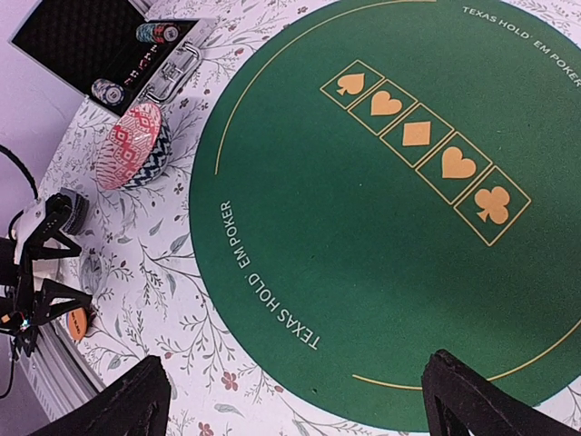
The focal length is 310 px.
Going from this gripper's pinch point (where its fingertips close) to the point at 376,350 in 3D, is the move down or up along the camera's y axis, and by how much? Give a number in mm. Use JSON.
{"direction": "down", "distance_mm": 47}

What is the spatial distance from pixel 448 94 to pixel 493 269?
0.16m

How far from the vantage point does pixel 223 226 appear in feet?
0.97

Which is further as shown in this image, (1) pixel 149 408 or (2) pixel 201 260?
(2) pixel 201 260

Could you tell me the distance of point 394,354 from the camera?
205 mm

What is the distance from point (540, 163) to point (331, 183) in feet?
0.61

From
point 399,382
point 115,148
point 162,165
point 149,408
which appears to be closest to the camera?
point 149,408

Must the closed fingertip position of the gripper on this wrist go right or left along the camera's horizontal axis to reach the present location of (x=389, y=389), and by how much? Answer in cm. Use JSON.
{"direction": "right", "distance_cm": 7.1}

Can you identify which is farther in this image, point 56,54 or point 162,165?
point 56,54

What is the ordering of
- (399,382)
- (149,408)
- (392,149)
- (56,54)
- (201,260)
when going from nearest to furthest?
(149,408)
(399,382)
(392,149)
(201,260)
(56,54)

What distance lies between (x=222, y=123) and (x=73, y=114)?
0.56m

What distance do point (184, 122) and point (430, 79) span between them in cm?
29.9

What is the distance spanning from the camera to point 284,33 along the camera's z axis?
360 millimetres

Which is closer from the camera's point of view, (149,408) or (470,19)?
(149,408)

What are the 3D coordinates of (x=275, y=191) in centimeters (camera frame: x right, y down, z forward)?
(-1.5, -2.3, 28.7)

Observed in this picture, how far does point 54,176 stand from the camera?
0.51 metres

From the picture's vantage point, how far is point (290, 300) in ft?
0.82

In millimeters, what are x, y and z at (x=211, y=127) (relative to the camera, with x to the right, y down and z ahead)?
(-94, -105, 347)

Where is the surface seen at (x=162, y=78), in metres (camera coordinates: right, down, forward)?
(-0.197, -0.208, 0.409)

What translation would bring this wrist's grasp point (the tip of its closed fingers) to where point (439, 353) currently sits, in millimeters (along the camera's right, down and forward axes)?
(48, -7, -5)

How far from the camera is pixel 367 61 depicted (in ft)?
0.97

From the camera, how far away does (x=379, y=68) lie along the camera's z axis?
28.6cm

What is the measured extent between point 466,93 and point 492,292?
180 mm

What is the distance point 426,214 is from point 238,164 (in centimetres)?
18.9

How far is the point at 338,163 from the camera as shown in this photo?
10.68 inches

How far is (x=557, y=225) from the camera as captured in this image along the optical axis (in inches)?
7.14

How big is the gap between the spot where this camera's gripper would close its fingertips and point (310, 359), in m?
0.15
